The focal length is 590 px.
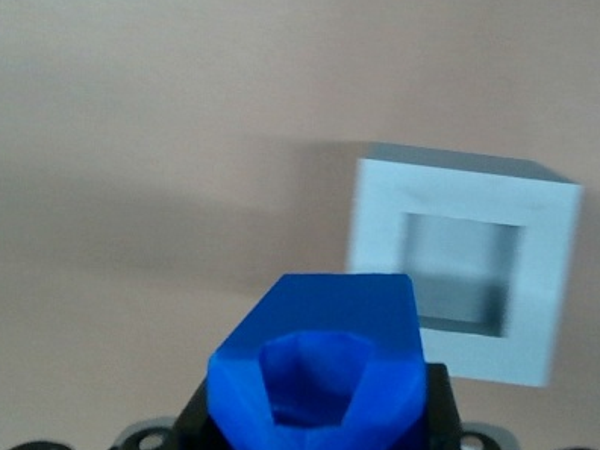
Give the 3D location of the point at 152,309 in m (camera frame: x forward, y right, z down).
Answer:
(0.351, -0.083, 0.048)

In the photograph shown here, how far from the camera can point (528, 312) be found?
0.797 ft

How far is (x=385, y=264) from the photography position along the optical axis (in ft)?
0.81

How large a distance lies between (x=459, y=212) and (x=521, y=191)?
0.03 metres

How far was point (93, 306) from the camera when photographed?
1.166 feet

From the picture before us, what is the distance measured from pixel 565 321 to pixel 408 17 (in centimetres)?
19.0

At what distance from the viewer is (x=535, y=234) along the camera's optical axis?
235 millimetres

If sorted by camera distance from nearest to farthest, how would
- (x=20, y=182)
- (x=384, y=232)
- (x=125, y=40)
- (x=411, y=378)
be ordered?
1. (x=411, y=378)
2. (x=384, y=232)
3. (x=125, y=40)
4. (x=20, y=182)

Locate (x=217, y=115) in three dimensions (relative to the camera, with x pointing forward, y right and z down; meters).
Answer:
(0.320, -0.044, -0.059)

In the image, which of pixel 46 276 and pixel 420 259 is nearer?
pixel 420 259

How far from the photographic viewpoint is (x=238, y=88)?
31.5 centimetres

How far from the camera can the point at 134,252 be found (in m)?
0.34

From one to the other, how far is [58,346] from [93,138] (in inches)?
4.89

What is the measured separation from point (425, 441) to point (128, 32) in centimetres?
27.0

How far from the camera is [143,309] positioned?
352 millimetres

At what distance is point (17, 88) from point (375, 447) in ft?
0.97

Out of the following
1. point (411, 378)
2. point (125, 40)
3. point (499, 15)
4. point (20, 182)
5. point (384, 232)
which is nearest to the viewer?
point (411, 378)

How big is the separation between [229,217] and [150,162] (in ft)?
0.17

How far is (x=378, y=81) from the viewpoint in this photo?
303 mm

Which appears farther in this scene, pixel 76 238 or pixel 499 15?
pixel 76 238

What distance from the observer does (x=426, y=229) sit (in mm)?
249

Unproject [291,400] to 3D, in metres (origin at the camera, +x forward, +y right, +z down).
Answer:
(0.139, -0.001, 0.040)

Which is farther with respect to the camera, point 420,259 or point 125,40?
point 125,40
